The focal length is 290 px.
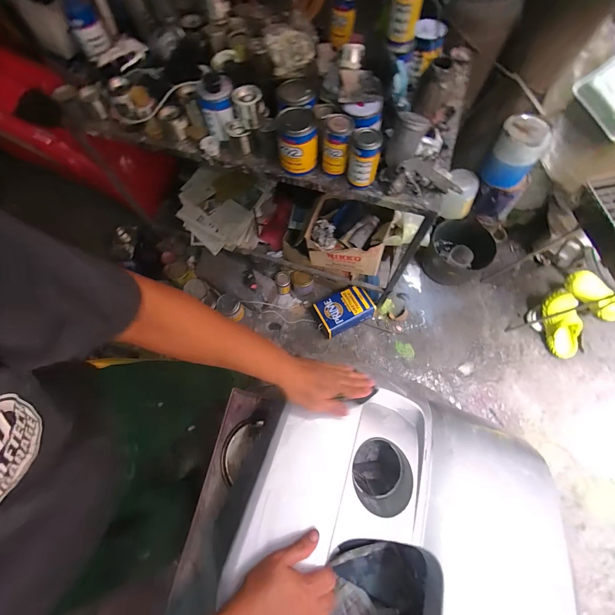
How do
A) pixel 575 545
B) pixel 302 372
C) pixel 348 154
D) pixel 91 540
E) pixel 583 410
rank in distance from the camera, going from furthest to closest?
pixel 583 410 > pixel 575 545 > pixel 348 154 > pixel 302 372 > pixel 91 540

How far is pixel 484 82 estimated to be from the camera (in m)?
1.035

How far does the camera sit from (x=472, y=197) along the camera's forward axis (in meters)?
1.308

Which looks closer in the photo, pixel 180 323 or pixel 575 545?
pixel 180 323

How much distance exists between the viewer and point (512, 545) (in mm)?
526

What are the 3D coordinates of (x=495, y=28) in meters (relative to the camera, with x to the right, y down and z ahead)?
(0.579, -0.859, 0.905)

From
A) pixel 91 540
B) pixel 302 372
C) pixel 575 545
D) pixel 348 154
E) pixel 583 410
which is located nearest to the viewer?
pixel 91 540

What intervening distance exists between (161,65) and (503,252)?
1704 millimetres

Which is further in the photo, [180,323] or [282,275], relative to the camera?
[282,275]

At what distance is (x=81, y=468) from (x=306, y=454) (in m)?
0.301

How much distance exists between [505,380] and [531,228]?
796mm

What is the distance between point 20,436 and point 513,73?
145.1cm

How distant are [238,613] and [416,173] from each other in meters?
0.889

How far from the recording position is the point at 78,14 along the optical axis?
0.846 metres

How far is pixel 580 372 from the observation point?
1.329 m

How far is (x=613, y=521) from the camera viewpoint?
1.144 m

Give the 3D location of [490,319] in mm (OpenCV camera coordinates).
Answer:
(897, 57, 1443)

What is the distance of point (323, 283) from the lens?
1.479 metres

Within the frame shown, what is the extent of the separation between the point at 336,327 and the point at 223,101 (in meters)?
0.915

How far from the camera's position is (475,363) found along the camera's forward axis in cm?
137.4

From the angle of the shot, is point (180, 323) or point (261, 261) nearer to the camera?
point (180, 323)

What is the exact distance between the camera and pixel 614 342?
4.472ft

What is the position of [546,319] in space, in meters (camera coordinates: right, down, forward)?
(1.060, 0.053, 1.304)
